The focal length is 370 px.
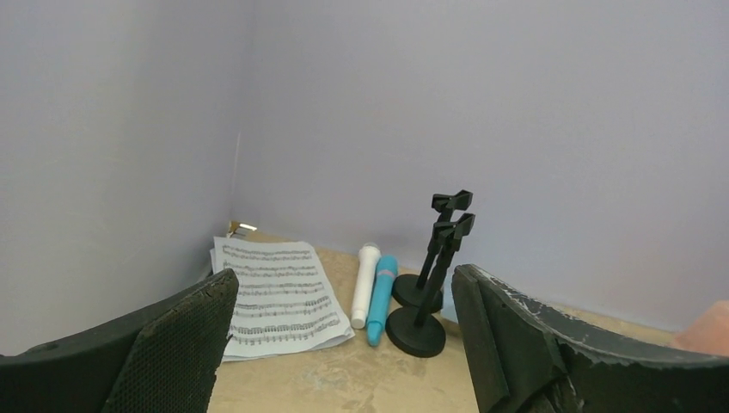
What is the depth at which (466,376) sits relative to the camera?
600 mm

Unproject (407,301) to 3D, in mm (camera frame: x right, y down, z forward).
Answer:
(74, 177, 716)

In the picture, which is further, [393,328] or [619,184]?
[619,184]

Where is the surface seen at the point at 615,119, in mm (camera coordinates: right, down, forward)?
(481, -178, 717)

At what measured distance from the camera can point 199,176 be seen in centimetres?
60.9

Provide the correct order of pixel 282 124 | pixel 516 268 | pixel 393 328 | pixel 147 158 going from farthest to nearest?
pixel 516 268 > pixel 282 124 > pixel 393 328 > pixel 147 158

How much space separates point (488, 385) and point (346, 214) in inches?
28.52

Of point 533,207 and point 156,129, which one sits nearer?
point 156,129

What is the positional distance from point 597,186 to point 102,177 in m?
0.851

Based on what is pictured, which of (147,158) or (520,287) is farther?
(520,287)

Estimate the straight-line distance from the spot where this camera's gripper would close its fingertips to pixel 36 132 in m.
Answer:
0.294

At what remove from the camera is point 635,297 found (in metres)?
0.876

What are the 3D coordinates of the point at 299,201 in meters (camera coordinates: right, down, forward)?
(-0.157, -0.019, 0.825)

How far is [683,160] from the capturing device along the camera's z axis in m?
0.740

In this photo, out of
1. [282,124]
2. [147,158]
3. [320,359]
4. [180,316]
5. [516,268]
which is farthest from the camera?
[516,268]

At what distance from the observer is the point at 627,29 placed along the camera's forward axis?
0.656 m

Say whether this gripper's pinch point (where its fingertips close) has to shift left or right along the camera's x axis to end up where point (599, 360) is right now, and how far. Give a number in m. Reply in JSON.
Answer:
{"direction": "right", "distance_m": 0.047}

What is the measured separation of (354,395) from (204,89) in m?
0.495

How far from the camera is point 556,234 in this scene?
0.822 m

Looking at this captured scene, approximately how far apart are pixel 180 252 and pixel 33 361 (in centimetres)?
60.3

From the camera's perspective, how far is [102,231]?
38.8 centimetres

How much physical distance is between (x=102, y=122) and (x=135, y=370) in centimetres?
35.7

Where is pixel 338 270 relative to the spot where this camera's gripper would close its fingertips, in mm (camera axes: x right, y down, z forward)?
(-58, 101, 625)

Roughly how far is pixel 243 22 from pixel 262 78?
0.371 feet

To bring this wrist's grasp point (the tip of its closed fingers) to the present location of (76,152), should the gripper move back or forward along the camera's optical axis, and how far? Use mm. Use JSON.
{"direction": "forward", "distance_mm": 177}

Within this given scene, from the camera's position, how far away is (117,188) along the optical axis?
395 mm

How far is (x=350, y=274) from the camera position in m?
0.771
